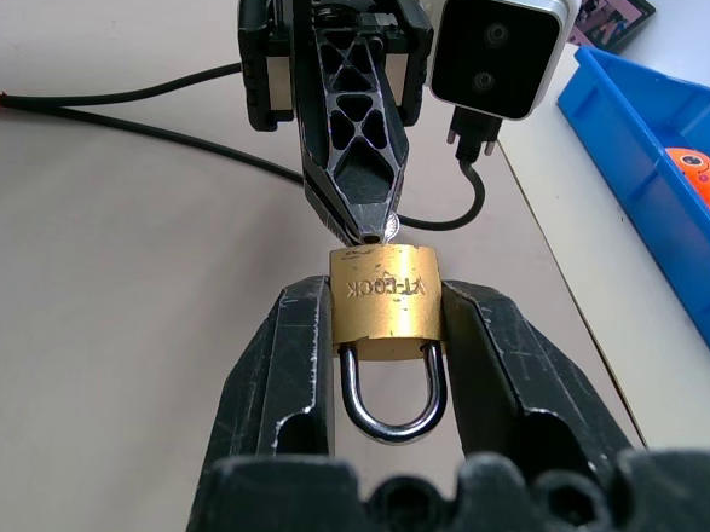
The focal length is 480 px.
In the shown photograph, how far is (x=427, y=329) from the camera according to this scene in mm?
97

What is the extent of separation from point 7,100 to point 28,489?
7.66 inches

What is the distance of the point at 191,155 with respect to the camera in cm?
27.6

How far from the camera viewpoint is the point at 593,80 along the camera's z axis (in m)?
0.470

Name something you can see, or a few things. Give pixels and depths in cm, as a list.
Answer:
- padlock (384, 305): 9.7 cm
- key (386, 231): 11.6 cm

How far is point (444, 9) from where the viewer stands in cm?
16.0

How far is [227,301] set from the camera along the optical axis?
0.228 m

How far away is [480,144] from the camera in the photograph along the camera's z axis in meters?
0.201

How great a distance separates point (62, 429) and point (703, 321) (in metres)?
0.406

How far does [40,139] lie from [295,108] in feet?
0.563

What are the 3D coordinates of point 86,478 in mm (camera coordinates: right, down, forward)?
(-94, 74, 165)

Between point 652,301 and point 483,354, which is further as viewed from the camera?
point 652,301

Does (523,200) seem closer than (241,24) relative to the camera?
No

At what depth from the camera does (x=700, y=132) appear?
0.583m

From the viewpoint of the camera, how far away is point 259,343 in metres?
0.077

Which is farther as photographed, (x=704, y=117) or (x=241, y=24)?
(x=704, y=117)

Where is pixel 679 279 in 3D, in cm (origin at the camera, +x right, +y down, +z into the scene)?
(25.3, 1.1, 37.4)

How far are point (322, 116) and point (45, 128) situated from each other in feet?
0.645
